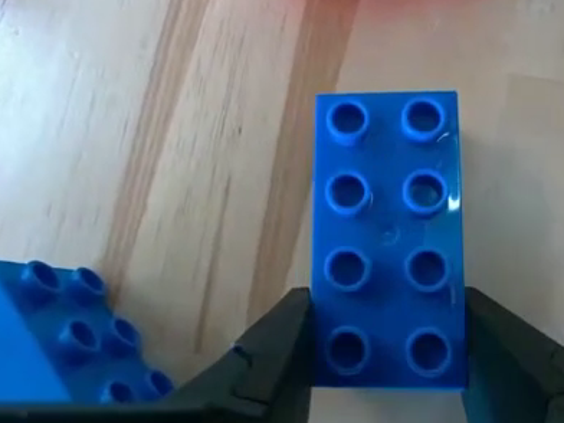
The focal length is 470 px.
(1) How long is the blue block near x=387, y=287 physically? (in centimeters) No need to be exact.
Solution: 6
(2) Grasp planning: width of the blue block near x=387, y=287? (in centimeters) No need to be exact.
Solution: 3
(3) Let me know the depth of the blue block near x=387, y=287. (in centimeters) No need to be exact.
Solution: 9
